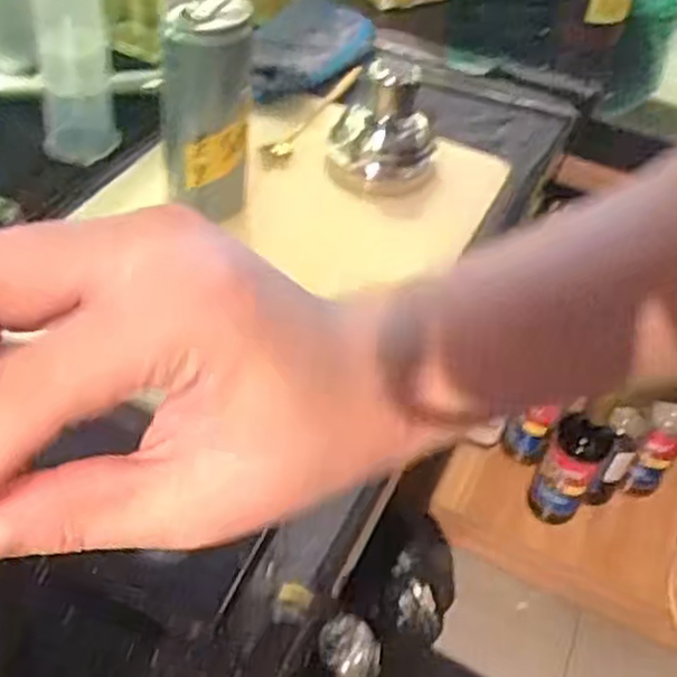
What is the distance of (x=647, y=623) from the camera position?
50.73 inches

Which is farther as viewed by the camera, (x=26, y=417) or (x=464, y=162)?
(x=464, y=162)

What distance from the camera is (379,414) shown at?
0.220m

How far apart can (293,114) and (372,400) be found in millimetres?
507

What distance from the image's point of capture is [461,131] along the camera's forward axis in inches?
27.42

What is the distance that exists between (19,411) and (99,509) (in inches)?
1.38

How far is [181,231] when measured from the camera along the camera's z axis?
0.191 meters

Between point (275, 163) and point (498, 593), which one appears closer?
point (275, 163)

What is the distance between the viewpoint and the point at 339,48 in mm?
755

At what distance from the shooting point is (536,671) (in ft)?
4.290

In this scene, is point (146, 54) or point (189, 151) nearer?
point (189, 151)

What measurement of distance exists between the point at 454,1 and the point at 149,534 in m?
0.806

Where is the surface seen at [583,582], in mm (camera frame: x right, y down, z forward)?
(381, 380, 1311)

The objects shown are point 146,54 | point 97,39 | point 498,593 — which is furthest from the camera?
point 498,593

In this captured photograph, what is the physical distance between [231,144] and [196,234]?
13.58 inches

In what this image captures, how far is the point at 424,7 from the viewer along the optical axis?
0.882 metres

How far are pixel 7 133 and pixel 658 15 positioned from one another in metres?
0.695

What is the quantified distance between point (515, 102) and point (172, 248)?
609 mm

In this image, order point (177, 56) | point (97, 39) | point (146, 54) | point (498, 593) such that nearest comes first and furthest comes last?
1. point (177, 56)
2. point (97, 39)
3. point (146, 54)
4. point (498, 593)

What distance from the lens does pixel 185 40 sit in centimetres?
47.1

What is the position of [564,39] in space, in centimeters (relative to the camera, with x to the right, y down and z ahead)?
(24.3, -32.3, 88.3)

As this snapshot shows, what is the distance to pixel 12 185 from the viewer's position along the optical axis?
1.990ft

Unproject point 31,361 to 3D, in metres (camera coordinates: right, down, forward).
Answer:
(-0.064, 0.005, 0.168)
